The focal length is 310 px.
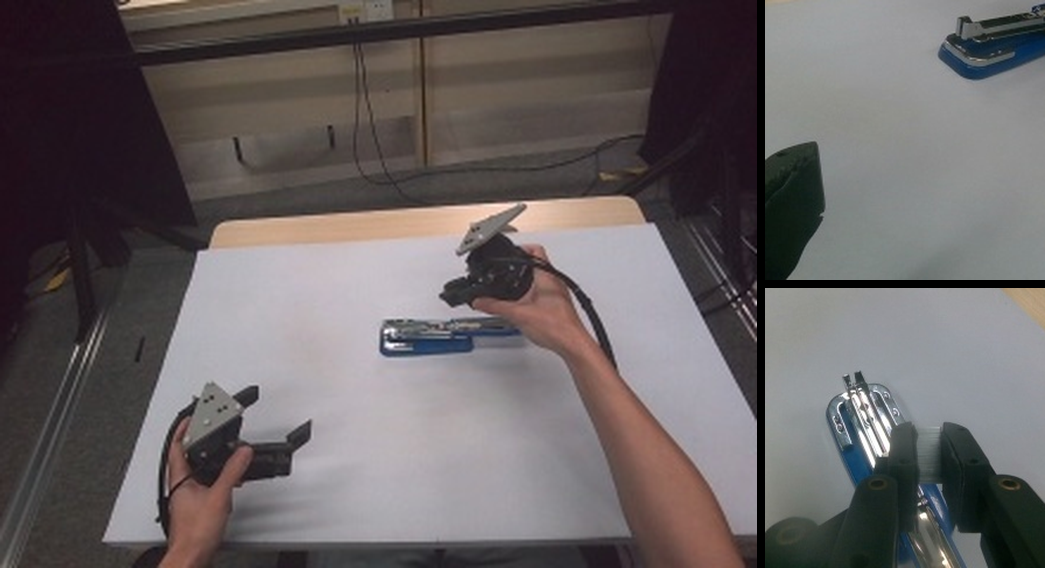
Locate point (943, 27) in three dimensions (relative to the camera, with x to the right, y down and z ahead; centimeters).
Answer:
(4.2, -12.0, 33.2)

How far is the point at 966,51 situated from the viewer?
26.0 centimetres

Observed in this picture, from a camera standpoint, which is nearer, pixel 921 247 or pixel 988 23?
pixel 921 247

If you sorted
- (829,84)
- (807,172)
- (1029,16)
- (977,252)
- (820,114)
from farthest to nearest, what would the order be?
(1029,16) > (829,84) > (820,114) > (977,252) > (807,172)

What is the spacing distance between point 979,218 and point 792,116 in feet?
0.48

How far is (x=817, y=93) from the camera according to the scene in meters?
0.25

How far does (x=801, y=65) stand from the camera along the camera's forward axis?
27.7cm

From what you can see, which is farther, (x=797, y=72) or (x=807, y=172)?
(x=797, y=72)

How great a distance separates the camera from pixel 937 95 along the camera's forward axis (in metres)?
0.25

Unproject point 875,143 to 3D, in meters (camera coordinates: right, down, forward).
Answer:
(-0.019, 0.002, 0.209)

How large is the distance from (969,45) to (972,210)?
5.94 inches

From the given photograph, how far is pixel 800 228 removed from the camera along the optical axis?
0.08 meters

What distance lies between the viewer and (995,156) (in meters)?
0.20

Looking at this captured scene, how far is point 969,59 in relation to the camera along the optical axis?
0.26m

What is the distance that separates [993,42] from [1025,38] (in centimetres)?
4.0

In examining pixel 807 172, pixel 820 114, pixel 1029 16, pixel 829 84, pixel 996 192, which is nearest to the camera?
pixel 807 172

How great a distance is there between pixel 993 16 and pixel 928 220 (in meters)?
0.28

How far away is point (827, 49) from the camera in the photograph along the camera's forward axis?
0.30 meters

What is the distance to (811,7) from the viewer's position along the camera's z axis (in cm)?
36.4

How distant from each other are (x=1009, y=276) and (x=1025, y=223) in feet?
0.10

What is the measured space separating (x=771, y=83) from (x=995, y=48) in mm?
187

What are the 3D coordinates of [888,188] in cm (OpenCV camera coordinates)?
(-0.9, 2.8, 18.3)

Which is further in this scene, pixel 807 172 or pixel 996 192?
pixel 996 192
